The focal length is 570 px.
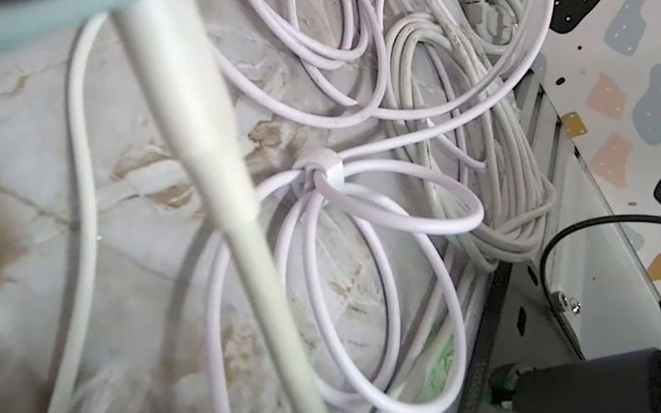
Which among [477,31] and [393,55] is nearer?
[393,55]

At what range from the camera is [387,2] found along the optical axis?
0.29 meters

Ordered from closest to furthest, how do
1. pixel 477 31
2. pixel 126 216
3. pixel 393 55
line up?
1. pixel 126 216
2. pixel 393 55
3. pixel 477 31

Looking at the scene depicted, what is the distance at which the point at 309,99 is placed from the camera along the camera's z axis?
215 millimetres

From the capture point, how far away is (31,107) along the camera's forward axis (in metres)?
0.13

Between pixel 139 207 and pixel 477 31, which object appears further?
pixel 477 31

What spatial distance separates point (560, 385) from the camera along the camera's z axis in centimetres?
21.7

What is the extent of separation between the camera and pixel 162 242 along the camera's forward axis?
150 millimetres

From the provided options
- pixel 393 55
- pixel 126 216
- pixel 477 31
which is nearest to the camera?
pixel 126 216

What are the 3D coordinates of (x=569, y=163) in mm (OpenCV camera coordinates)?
(187, -34, 452)

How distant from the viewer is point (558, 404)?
214mm

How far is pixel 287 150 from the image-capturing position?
0.20 m

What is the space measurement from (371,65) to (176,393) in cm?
16.6

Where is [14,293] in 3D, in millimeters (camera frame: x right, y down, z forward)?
(-65, 16, 120)

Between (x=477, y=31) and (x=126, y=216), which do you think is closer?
(x=126, y=216)

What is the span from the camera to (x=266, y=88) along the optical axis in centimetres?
19.8

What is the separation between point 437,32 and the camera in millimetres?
300

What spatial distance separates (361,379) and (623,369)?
0.323ft

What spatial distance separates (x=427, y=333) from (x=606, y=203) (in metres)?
0.34

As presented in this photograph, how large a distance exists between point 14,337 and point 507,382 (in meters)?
0.17

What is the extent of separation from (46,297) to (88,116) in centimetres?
4.3

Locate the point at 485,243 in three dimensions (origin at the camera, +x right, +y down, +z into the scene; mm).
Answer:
(69, 14, 262)

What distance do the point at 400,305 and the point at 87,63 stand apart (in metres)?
0.13
